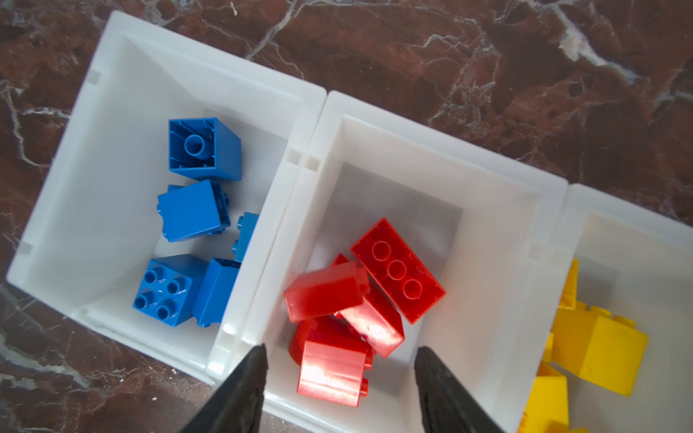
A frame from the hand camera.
Question: If the arm picks up the blue lego at [203, 143] and sets it down on the yellow lego at [600, 345], is its sideways motion in the image leftward?
A) yes
B) no
Answer: B

Question: A tight bounding box around the red lego at [412, 289] must grow to also include the blue brick at [174, 275]. Which side edge has to be pushed outward, the left or right one?
A) right
B) left
Answer: B

Question: A hand sweeping in sideways from the left side of the frame would come level with which one first, the blue lego at [203, 143] or the red lego at [412, 289]?
A) the blue lego
B) the red lego
Answer: A

Question: Is the yellow lego at [600, 345] the wrong answer to 'which is more to the right in this image, the yellow lego at [600, 345] or the blue brick at [174, 275]?'
A) yes
B) no
Answer: B

